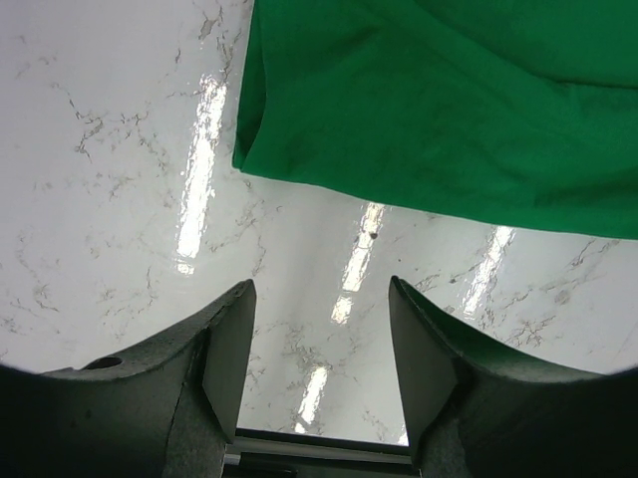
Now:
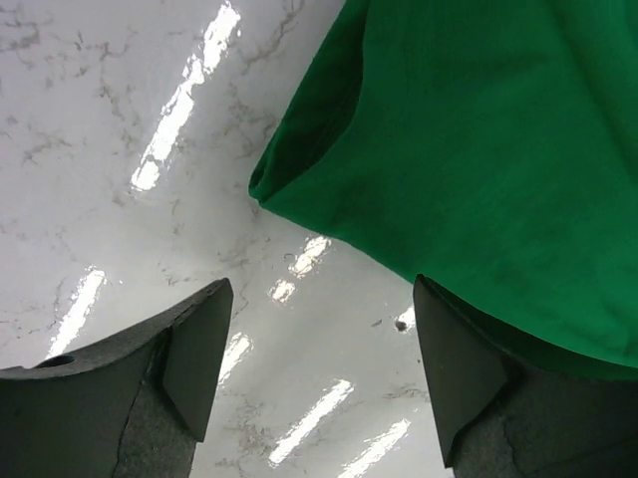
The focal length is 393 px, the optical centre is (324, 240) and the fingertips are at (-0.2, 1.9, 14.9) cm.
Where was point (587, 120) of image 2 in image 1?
[422, 55]
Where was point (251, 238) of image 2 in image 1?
[252, 203]
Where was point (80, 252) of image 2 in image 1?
[154, 245]
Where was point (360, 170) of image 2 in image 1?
[295, 133]
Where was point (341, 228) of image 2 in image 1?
[296, 172]
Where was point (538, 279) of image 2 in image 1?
[446, 168]
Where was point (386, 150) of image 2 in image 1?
[307, 117]
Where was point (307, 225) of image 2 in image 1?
[275, 177]
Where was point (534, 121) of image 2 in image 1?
[390, 68]
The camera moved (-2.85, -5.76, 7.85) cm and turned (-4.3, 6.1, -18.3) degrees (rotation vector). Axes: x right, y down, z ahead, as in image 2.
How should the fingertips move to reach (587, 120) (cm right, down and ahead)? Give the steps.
Same point in image 1: (422, 55)
Lens distortion: small
With the camera's turn undone = (422, 55) rotated by (4.3, -6.1, 18.3) degrees = (440, 59)
Shift in x = 440 − 587 = -147 px
Pixels from centre = 440 − 324 = 116 px
Depth = (focal length × move right − pixels from centre × move ahead) / shift = (393 × (-2.85) − 116 × 7.85) / (-147) = (-1120.05 − 910.6) / (-147) = -2030.65 / (-147) = 13.8 cm
Right of the camera ≈ 9.4 cm
Down from the camera ≈ -4.3 cm
Offset = (right, down, depth) − fingertips = (9.4, -4.3, 13.8) − (-0.2, 1.9, 14.9) = (9.6, -6.2, -1.1) cm
Between the fingers? no
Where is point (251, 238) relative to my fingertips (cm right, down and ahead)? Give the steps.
Same point in image 1: (252, 203)
Lens distortion: small
With the camera's turn undone = (252, 203) rotated by (4.3, -6.1, 18.3) degrees = (228, 144)
Shift in y = 144 − 238 = -94 px
Pixels from centre = 144 − 240 = -96 px
Depth = (focal length × move down − pixels from centre × move ahead) / shift = (393 × (-5.76) − (-96) × 7.85) / (-94) = (-2263.68 − (-753.6)) / (-94) = -1510.08 / (-94) = 16.1 cm
Right of the camera = (x − centre x) × depth / focal length = (251 − 324) × 16.1 / 393 = -3.0 cm
Down from the camera = (y − centre y) × depth / focal length = (238 − 240) × 16.1 / 393 = -0.1 cm
Offset = (right, down, depth) − fingertips = (-3.0, -0.1, 16.1) − (-0.2, 1.9, 14.9) = (-2.8, -2.0, 1.2) cm
Between the fingers? no
